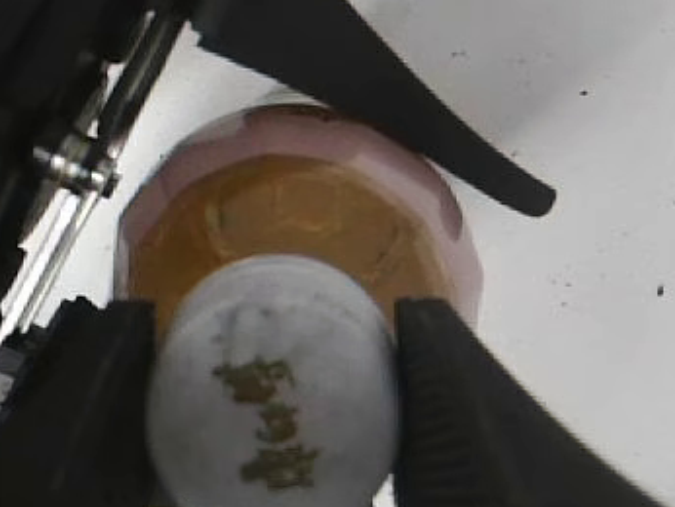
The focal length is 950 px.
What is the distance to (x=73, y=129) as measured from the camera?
0.133 m

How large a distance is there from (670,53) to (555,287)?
83mm

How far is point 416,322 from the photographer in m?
0.111

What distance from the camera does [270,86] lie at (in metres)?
0.310

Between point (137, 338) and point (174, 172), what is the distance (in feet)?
0.139

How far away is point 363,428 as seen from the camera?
0.326ft

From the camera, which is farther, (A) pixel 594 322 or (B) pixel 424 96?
(A) pixel 594 322

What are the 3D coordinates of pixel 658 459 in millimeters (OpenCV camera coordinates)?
(106, 67, 332)

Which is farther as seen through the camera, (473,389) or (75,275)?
(75,275)

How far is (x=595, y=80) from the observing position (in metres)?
0.308

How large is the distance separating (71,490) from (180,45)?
247 mm

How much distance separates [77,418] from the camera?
8.9cm

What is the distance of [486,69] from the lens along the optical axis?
12.13 inches

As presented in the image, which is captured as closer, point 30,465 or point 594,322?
point 30,465

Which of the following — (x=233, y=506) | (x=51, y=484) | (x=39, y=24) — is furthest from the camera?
(x=39, y=24)

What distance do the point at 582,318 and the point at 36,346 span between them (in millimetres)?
207

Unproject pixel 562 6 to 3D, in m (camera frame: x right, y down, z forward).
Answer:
(0.072, -0.078, 0.304)

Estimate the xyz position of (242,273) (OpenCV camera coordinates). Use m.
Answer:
(-0.010, 0.002, 0.102)

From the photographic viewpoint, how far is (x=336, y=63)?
0.475 ft

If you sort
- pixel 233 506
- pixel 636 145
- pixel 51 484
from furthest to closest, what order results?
pixel 636 145, pixel 233 506, pixel 51 484

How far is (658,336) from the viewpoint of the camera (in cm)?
32.4

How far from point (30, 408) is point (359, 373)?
32 mm
